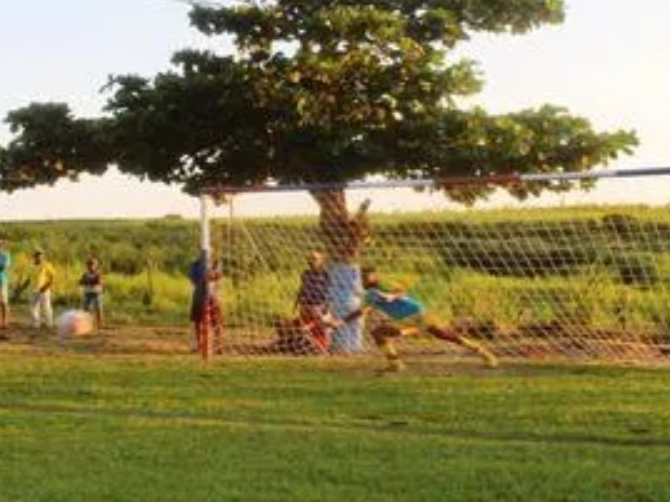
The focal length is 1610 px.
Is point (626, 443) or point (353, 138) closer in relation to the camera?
point (626, 443)

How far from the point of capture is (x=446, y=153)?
76.0 ft

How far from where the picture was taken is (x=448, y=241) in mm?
24581

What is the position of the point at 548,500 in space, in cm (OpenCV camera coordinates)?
(116, 136, 898)

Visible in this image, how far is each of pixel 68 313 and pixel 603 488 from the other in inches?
618

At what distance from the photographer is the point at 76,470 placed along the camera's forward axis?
10114 mm

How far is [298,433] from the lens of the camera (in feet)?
39.4

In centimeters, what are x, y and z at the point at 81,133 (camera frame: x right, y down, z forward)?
(-383, -177, 2411)

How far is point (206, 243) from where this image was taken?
2108cm

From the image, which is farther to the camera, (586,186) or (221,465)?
(586,186)

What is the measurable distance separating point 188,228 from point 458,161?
4873 cm

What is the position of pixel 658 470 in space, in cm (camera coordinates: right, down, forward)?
(195, 132, 997)

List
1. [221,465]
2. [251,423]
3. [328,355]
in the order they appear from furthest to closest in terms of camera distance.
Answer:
[328,355] > [251,423] > [221,465]

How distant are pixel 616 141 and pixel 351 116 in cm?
383

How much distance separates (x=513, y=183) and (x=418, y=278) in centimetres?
428

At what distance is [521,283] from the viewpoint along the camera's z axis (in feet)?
81.3

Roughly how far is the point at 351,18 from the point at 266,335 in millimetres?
4595

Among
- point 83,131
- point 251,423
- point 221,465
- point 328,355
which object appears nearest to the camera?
point 221,465

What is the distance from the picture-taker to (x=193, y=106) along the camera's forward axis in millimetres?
23323

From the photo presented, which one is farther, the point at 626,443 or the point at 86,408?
the point at 86,408

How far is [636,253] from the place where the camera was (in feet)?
80.9

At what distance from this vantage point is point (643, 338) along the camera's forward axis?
2289 centimetres

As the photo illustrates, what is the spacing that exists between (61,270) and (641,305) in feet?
48.8
